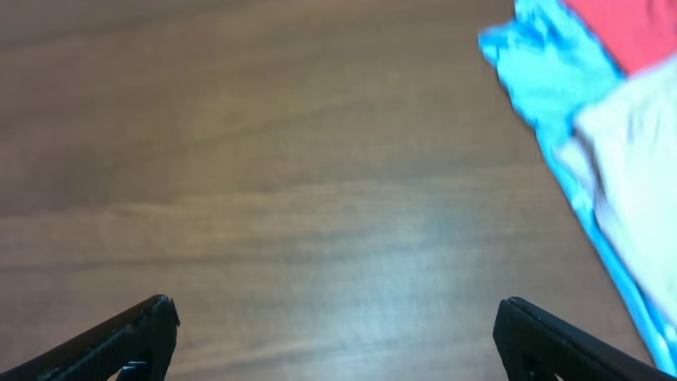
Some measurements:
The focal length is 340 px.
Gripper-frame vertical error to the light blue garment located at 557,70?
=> The gripper should go 3.3 cm up.
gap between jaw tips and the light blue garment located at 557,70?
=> Distance is 42.3 cm.
